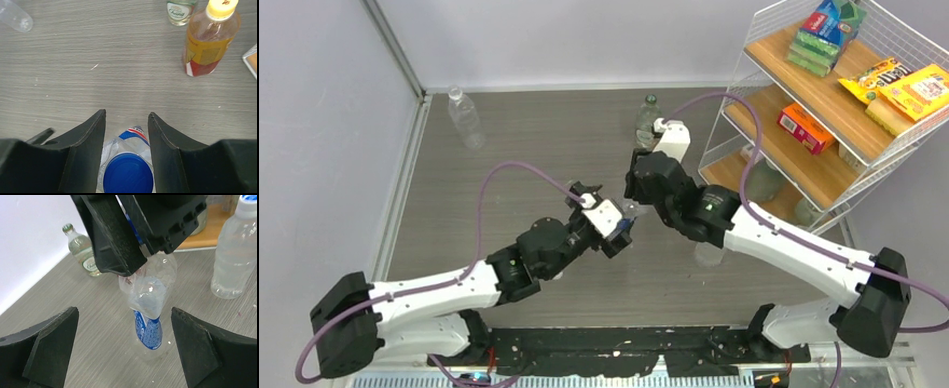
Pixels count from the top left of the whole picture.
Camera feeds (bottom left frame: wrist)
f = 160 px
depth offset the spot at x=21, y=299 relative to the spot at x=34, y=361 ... 479mm.
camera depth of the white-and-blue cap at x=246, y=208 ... 191mm.
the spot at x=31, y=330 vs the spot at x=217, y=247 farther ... The spot at x=217, y=247.
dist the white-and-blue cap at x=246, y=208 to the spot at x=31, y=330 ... 257mm.
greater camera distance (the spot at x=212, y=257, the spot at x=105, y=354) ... The spot at x=212, y=257.
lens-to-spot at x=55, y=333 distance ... 100mm.
